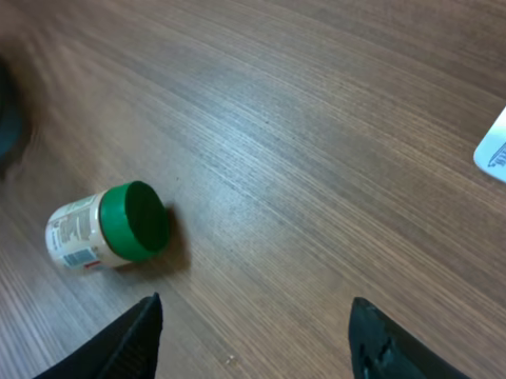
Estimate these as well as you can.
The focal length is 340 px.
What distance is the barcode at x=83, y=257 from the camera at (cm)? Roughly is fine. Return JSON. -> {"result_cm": 28}
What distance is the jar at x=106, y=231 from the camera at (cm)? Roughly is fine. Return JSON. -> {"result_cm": 27}
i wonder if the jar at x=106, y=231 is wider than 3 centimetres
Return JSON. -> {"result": true}
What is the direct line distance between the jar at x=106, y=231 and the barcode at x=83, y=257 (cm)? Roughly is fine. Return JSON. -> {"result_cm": 3}
